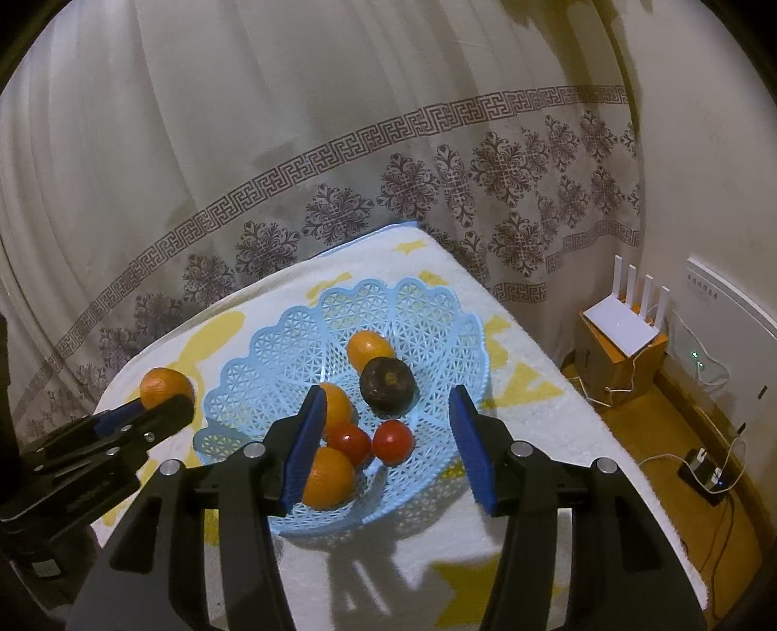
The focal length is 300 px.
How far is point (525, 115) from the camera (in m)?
0.479
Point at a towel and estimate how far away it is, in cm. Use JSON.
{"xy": [419, 568], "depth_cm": 11.7}
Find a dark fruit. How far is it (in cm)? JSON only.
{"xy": [387, 382], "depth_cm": 20.3}
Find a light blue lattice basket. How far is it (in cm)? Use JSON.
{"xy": [441, 342], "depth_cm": 21.6}
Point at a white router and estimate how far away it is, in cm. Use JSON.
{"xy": [627, 329], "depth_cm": 65.2}
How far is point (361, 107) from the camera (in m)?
0.441
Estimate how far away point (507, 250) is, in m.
0.576
